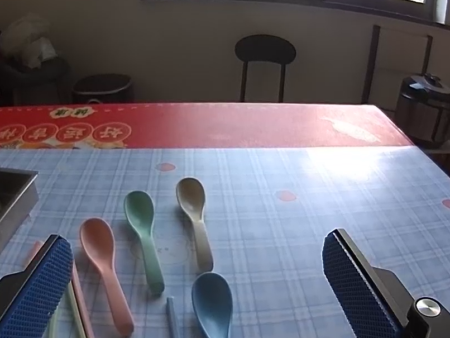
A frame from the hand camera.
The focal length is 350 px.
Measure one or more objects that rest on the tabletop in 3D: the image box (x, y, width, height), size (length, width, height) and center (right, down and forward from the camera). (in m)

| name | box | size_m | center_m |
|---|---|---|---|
| pink spoon | [79, 218, 56, 119] | [0.143, 0.035, 0.020] | [-0.112, 0.104, 0.321] |
| green spoon | [124, 191, 41, 106] | [0.144, 0.032, 0.019] | [-0.083, 0.077, 0.369] |

